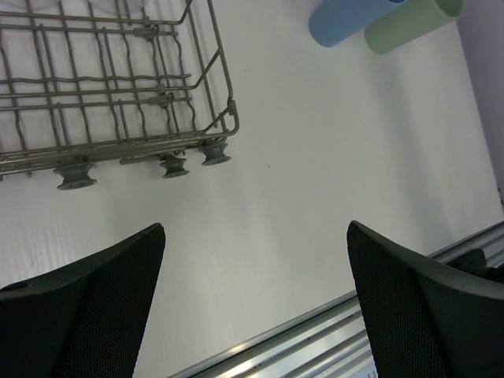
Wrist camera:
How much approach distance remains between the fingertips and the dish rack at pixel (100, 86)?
22.2 cm
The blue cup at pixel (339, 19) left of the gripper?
no
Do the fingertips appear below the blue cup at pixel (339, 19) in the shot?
yes
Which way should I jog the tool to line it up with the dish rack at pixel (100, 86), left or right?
left
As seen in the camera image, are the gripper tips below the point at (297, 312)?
no
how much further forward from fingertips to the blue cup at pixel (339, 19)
38.1 cm
